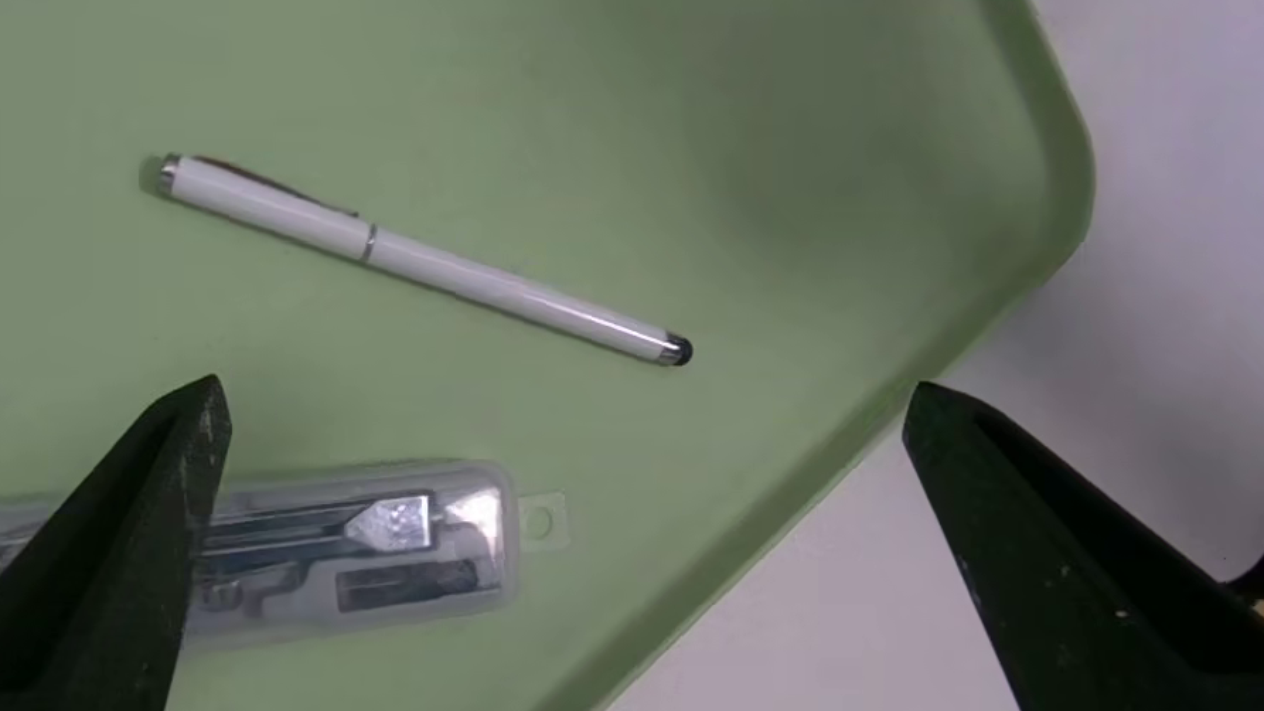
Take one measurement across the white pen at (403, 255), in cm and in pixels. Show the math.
Actual span ≈ 13.8 cm
Edge pixels: (158, 167), (690, 358)
Span in pixels = √((690 − 158)² + (358 − 167)²) = 565 px
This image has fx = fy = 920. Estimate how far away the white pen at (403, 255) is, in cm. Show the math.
Depth = focal length × actual span / span in pixels = 920 × 13.8 / 565 = 22.5 cm
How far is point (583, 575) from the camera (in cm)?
23.9
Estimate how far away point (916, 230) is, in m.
0.285
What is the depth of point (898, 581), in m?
0.284
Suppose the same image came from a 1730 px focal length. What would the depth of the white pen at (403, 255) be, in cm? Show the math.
Depth = focal length × actual span / span in pixels = 1730 × 13.8 / 565 = 42.3 cm
